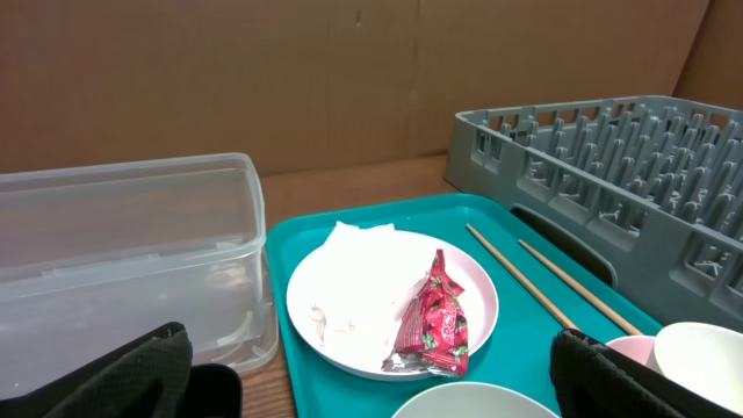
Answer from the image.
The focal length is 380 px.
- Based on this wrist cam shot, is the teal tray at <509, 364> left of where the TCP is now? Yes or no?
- No
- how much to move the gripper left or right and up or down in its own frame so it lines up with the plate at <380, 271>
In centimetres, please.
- 0.7 centimetres right; 15.4 centimetres down
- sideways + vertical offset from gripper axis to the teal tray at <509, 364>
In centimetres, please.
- 10.7 centimetres right; 16.7 centimetres down
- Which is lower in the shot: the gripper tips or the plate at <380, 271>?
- The gripper tips
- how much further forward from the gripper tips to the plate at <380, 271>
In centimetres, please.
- 24.9 centimetres
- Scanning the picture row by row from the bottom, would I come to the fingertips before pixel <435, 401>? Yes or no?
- No
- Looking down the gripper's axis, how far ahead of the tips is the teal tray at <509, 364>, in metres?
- 0.142 metres
